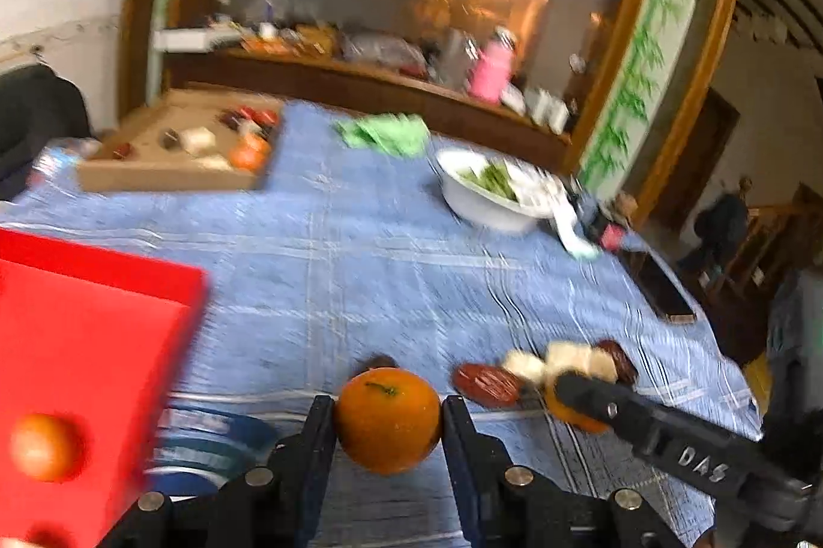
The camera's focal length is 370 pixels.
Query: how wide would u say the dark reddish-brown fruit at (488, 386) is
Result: 2.5 centimeters
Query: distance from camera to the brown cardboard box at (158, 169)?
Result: 28.1 centimeters
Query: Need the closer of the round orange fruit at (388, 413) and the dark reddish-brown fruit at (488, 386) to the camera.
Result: The round orange fruit
